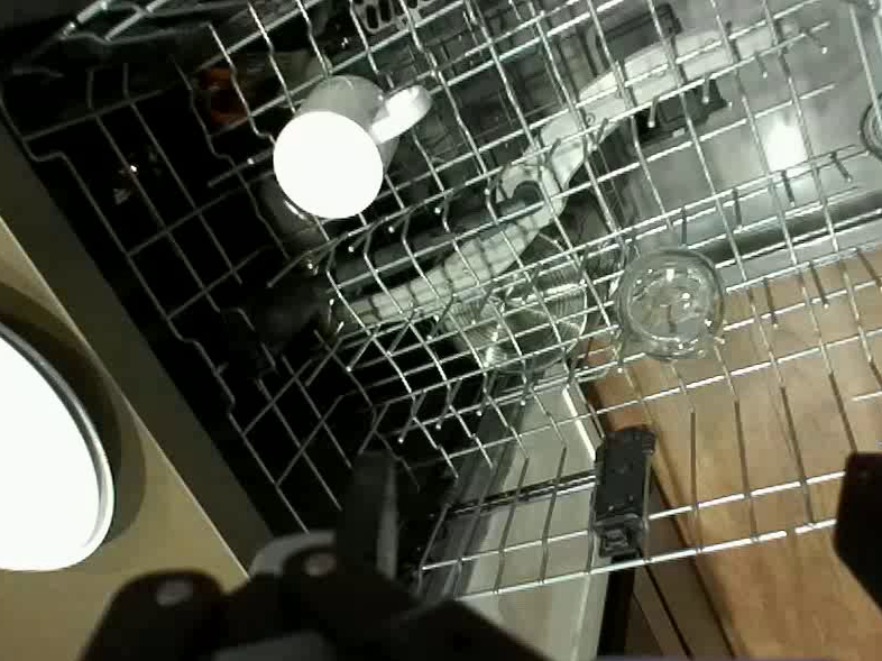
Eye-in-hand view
(1) How much is the width of the white cylindrical ceramic mug at x=340, y=136? Use a full sentence.
Solution: From the image, the width of the white cylindrical ceramic mug at x=340, y=136 is estimated at 0.072 m.
(2) how long the white cylindrical ceramic mug at x=340, y=136 in real life
Use a full sentence.
Solution: The object referred to as the white cylindrical ceramic mug at x=340, y=136 is roughly 0.115 m long.
(3) So which is further, the white cylindrical ceramic mug at x=340, y=136 or the dishwasher rack at x=150, y=102? Use a full sentence.
Solution: In this photo, of the white cylindrical ceramic mug at x=340, y=136 and the dishwasher rack at x=150, y=102, the more distant one is the dishwasher rack.
